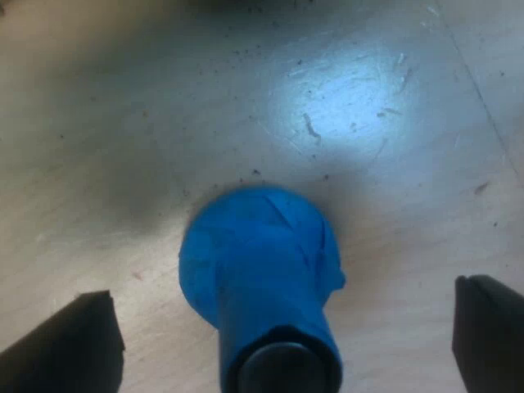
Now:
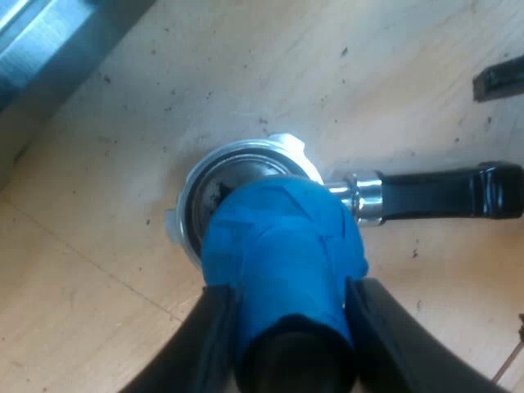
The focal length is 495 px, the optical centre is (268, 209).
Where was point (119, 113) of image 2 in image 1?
out of view
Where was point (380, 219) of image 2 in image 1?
out of view
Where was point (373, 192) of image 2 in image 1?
out of view
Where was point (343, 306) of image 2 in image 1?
on the gripper
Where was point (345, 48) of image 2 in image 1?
out of view
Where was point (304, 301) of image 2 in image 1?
moved
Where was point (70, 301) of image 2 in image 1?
[410, 77]
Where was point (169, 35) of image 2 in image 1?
out of view
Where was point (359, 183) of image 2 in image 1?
out of view
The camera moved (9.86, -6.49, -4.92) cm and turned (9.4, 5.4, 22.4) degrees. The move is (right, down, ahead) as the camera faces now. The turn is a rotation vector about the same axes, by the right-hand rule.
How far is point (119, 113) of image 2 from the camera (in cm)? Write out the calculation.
Same point in image 1: out of view, so can't triangulate
Estimated depth ≈ 21.3 cm
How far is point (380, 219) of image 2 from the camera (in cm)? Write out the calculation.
Same point in image 1: out of view, so can't triangulate
Estimated depth ≈ 21.9 cm
